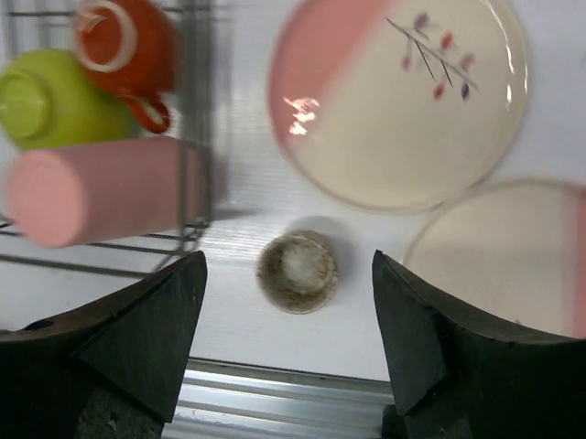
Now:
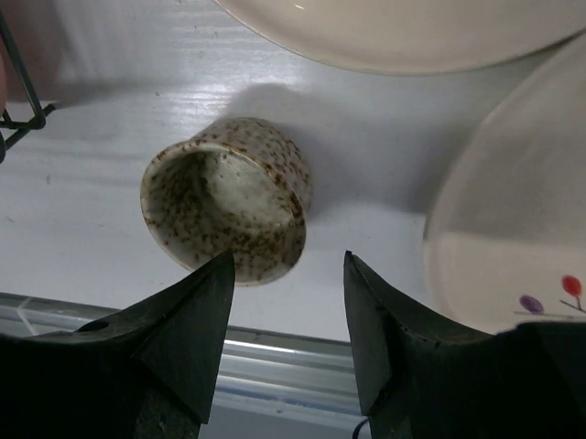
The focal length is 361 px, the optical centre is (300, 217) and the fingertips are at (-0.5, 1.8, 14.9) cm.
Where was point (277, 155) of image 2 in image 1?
[327, 245]
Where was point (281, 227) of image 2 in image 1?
[319, 289]
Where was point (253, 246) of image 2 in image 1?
[303, 297]
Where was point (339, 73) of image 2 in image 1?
[351, 212]
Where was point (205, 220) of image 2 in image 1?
[278, 283]
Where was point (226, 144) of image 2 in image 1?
[306, 236]
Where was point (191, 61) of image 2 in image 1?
[282, 201]
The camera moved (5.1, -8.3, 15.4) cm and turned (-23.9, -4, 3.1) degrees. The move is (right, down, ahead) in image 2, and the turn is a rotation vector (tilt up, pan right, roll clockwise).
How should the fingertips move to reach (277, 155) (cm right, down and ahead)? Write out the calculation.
Match in image 1: (327, 245)
Lens distortion: small
With the camera's turn undone = (327, 245) rotated by (23.9, 4, -3.1) degrees = (352, 87)
Parallax in x = 352 − 277 = 75 px
Pixels from centre = 352 − 300 = 52 px
Depth = (focal length × move right − pixels from centre × move ahead) / parallax = (361 × 5.1 − 52 × 15.4) / 75 = (1841.1 − 800.8) / 75 = 1040.3 / 75 = 13.9 cm
Right of the camera = (x − centre x) × depth / focal length = (277 − 300) × 13.9 / 361 = -0.9 cm
Down from the camera = (y − centre y) × depth / focal length = (155 − 217) × 13.9 / 361 = -2.4 cm
Offset = (right, down, depth) − fingertips = (-0.9, -2.4, 13.9) − (-0.5, 1.8, 14.9) = (-0.4, -4.2, -1.0) cm
Between the fingers? no
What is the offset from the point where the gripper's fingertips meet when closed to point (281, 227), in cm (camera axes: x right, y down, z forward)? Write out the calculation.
Match in image 1: (319, 289)
Lens distortion: small
With the camera's turn undone = (319, 289) rotated by (23.9, 4, -3.1) degrees = (345, 134)
Parallax in y = 134 − 227 = -93 px
Pixels from centre = 134 − 217 = -83 px
Depth = (focal length × move down − pixels from centre × move ahead) / parallax = (361 × (-8.3) − (-83) × 15.4) / (-93) = (-2996.3 − (-1278.2)) / (-93) = -1718.1 / (-93) = 18.5 cm
Right of the camera = (x − centre x) × depth / focal length = (281 − 300) × 18.5 / 361 = -1.0 cm
Down from the camera = (y − centre y) × depth / focal length = (227 − 217) × 18.5 / 361 = 0.5 cm
Offset = (right, down, depth) − fingertips = (-1.0, 0.5, 18.5) − (-0.5, 1.8, 14.9) = (-0.5, -1.3, 3.6) cm
Between the fingers? no
